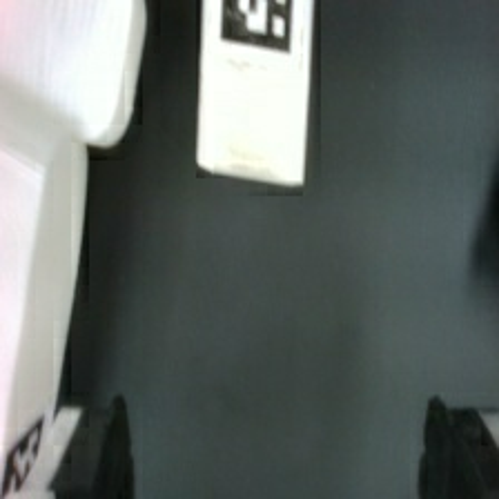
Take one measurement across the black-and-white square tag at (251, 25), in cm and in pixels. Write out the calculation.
Real span ~ 1.9 cm
Edges: (223, 25), (290, 25)
Apparent span = 290 - 223 = 67 px
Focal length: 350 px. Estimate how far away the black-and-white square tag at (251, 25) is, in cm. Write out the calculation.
Depth = focal length * real span / apparent span = 350 * 1.9 / 67 = 9.9 cm
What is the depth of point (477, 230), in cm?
13.0
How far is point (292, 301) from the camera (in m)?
0.132
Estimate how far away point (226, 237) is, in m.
0.131
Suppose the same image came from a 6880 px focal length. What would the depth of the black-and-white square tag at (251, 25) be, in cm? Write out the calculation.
Depth = focal length * real span / apparent span = 6880 * 1.9 / 67 = 195.1 cm
